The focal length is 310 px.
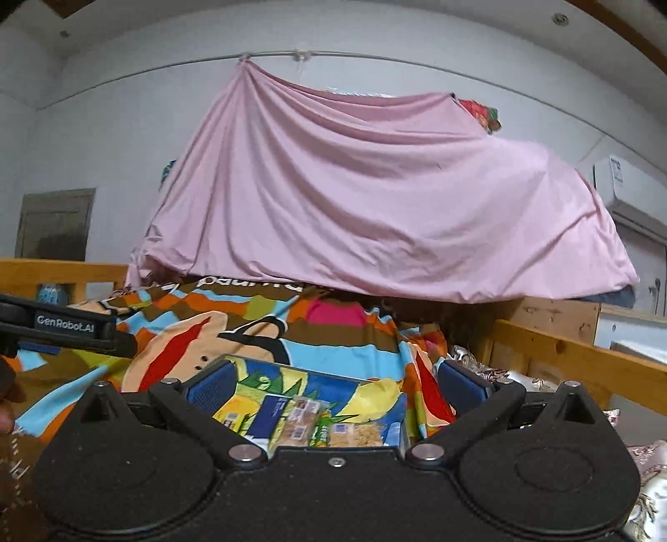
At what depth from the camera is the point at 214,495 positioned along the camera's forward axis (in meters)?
0.042

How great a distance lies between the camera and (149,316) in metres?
0.649

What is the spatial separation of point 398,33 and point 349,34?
247 mm

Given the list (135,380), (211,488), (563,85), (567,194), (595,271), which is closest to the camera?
(211,488)

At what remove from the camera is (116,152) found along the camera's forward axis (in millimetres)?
1238

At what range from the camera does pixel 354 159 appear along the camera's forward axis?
89.5 centimetres

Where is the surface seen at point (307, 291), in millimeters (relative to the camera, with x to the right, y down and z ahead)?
(-75, 13, 803)

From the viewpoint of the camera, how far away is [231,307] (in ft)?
2.403

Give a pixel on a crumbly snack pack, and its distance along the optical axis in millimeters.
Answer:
[359,434], 407 millimeters

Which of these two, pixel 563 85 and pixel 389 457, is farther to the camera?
pixel 563 85

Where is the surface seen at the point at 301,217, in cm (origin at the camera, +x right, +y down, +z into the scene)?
(-10.7, -20.9, 92.6)

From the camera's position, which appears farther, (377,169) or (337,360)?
(377,169)

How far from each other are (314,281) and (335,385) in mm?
331

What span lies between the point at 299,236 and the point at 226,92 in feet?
2.672

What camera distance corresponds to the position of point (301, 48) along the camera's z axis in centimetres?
118.2

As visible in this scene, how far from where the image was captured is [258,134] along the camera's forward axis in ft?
3.438

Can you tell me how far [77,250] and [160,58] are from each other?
1188mm

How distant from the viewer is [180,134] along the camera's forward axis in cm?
121.1

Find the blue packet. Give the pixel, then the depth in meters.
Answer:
[269,417], 0.457 meters
